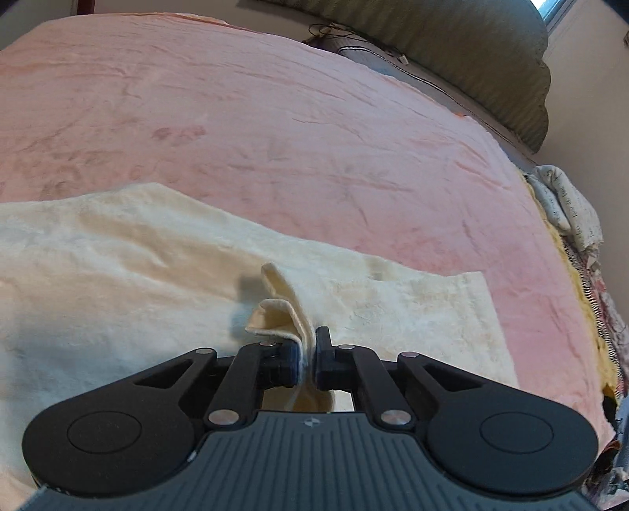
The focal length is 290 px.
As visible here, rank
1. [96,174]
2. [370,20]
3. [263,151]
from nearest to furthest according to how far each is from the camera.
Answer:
[96,174]
[263,151]
[370,20]

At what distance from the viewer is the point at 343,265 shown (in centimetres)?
20.5

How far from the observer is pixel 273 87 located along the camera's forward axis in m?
0.322

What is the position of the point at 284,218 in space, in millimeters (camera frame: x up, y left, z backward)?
(37, 21, -221)

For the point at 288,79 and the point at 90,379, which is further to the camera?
the point at 288,79

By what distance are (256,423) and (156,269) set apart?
0.392ft

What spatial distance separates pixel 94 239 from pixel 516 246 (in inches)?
20.63

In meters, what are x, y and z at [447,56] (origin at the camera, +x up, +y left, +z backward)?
(1.057, -0.680, -1.087)

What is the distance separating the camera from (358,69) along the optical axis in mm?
507

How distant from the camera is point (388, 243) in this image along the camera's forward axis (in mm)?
256

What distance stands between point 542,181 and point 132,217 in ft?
3.839

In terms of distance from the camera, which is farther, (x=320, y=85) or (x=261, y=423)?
(x=320, y=85)

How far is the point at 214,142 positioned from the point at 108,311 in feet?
0.564

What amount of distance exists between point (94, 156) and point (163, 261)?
0.403ft

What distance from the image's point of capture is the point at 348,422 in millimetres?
61

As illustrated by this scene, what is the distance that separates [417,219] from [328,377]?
0.241 meters

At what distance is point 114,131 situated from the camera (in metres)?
0.193

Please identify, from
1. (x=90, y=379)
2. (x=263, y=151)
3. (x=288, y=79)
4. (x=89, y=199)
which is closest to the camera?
(x=90, y=379)

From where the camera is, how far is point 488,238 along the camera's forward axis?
1.161 ft

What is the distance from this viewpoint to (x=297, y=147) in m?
0.273

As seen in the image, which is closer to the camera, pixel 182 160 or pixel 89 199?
pixel 89 199

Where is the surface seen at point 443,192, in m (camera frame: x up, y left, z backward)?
(0.098, -0.174, -0.356)

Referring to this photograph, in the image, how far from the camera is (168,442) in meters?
0.050
